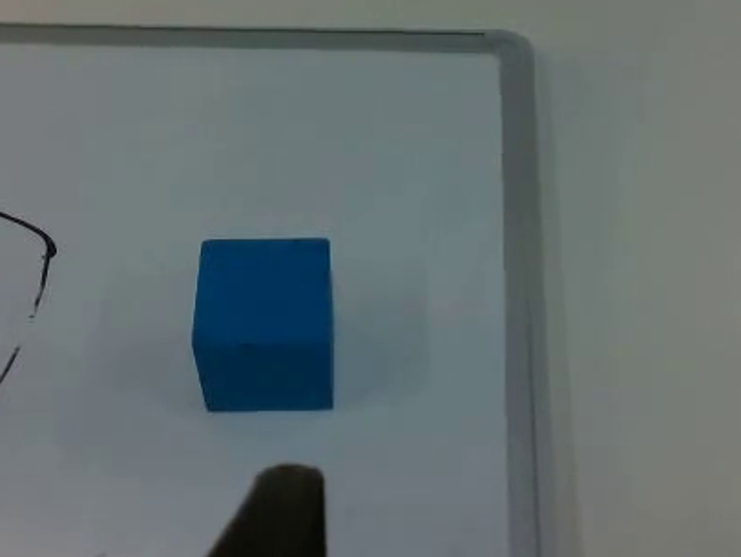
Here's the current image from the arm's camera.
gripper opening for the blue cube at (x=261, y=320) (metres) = 0.049
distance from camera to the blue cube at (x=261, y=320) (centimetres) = 39.5
